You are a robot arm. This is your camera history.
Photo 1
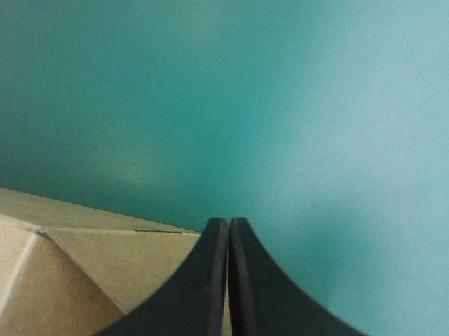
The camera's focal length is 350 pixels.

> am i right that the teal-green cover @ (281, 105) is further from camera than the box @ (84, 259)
yes
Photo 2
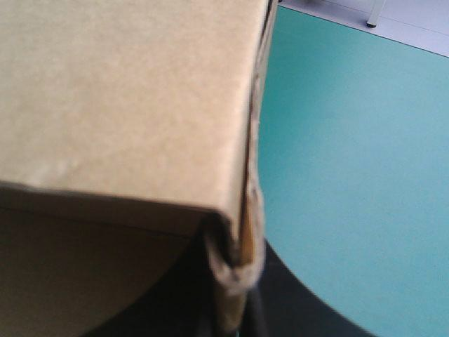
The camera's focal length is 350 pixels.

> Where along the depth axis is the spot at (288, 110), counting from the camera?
0.34m
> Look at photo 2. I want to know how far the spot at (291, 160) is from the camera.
0.30m
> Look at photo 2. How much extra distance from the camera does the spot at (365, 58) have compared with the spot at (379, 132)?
0.07m
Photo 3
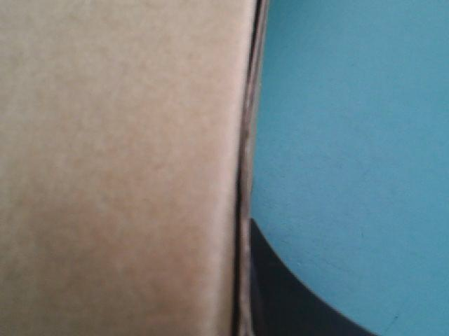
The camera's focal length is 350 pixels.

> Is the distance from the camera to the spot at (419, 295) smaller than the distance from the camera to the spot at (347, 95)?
yes
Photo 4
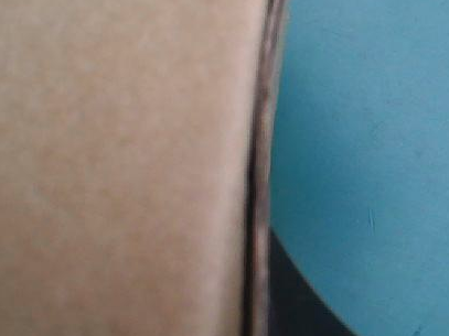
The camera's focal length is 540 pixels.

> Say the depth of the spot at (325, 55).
0.25m
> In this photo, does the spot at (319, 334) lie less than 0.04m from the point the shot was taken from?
no
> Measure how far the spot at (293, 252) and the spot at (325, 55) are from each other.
0.09m
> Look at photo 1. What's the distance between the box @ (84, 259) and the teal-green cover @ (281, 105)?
0.21m
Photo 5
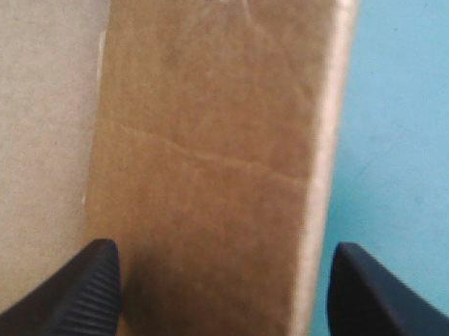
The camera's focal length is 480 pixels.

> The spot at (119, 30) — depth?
0.15m
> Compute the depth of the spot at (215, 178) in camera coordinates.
0.09m
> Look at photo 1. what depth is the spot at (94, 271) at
0.13m
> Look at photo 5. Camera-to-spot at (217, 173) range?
0.09m
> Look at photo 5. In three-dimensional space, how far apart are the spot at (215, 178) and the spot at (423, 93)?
0.11m
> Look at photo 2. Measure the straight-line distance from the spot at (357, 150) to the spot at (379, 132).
0.03m
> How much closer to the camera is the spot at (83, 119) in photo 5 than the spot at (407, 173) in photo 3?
0.07m
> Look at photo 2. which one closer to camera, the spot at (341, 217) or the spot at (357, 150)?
the spot at (341, 217)
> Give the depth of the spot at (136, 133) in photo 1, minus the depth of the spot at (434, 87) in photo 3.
0.06m
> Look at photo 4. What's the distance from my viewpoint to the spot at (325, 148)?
0.26m
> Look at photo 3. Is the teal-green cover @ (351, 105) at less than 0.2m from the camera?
no
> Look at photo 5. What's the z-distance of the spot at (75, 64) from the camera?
0.18m
